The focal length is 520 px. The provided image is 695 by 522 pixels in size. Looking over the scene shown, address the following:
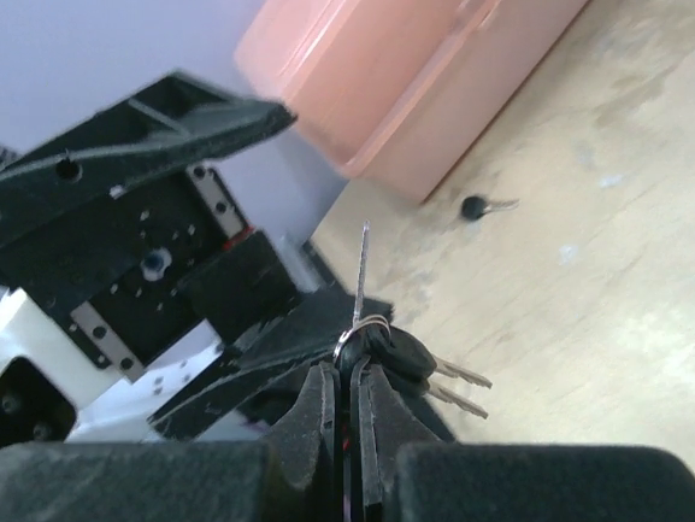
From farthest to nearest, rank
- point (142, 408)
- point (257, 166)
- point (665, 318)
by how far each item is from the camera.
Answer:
point (257, 166)
point (142, 408)
point (665, 318)

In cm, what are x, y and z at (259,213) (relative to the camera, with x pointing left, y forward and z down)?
(12.4, 74.2, -6.6)

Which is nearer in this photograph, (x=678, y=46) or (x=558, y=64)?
(x=678, y=46)

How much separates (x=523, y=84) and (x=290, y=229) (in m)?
0.380

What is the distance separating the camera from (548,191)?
0.471 m

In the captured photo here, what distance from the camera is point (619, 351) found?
376 mm

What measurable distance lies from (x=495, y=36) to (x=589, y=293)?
0.812ft

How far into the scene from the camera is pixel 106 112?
0.209 m

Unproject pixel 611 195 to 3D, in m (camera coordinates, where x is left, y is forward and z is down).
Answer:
(-0.217, 0.425, -0.054)

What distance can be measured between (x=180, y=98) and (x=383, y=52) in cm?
28.1

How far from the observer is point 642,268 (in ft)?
1.262

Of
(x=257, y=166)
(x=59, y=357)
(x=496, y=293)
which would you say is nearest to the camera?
(x=59, y=357)

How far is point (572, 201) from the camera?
0.449 m

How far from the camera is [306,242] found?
0.738 metres

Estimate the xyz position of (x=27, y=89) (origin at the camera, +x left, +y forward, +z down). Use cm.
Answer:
(33.9, 55.6, -18.1)

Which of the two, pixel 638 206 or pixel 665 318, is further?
pixel 638 206

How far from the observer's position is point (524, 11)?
1.558 ft

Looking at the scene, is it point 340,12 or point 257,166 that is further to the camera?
point 257,166

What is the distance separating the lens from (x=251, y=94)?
64.7 centimetres

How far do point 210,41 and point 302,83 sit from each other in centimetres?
21.0

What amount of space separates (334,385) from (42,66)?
58.6 centimetres

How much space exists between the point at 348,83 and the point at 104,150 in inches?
12.25

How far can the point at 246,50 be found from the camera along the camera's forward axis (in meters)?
0.556
